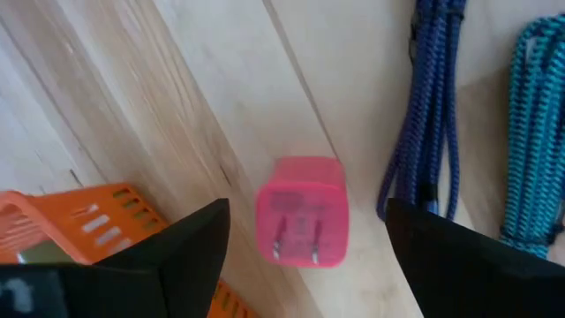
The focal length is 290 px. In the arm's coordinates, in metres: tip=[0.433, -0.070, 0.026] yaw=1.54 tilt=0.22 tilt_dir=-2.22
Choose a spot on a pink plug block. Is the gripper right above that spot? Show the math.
Pink plug block: pixel (300, 212)
Where the gripper would land: (311, 211)
Offset right in the image ≈ -0.004 m
Offset up in the image ≈ 0.002 m
Image right, in the arm's axes = (cos(yaw), sin(yaw)) = (cos(1.54), sin(1.54)) = (0.031, 1.000)
Image up, in the arm's axes = (-sin(yaw), cos(yaw)) = (-1.000, 0.031)
Move = offset right × image right + offset up × image up = -0.004 × (0.031, 1.000) + 0.002 × (-1.000, 0.031) = (-0.002, -0.004) m
New position = tip + move = (0.433, -0.070) + (-0.002, -0.004) = (0.431, -0.074) m
Length of the move = √((-0.002)² + (-0.004)²) = 0.004 m
Lined up (within 0.02 m)? 0.004 < 0.02, so yes
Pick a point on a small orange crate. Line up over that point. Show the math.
Small orange crate: pixel (79, 220)
Where the gripper would land: (311, 211)
Offset right in the image ≈ -0.091 m
Offset up in the image ≈ -0.005 m
Image right, in the arm's axes = (cos(yaw), sin(yaw)) = (cos(1.54), sin(1.54)) = (0.031, 1.000)
Image up, in the arm's axes = (-sin(yaw), cos(yaw)) = (-1.000, 0.031)
Move = offset right × image right + offset up × image up = -0.091 × (0.031, 1.000) + (-0.005) × (-1.000, 0.031) = (0.002, -0.091) m
New position = tip + move = (0.433, -0.070) + (0.002, -0.091) = (0.435, -0.161) m
Length of the move = √(0.002² + (-0.091)²) = 0.091 m
Already lined up (within 0.02 m)? 0.091 ≥ 0.02, so no
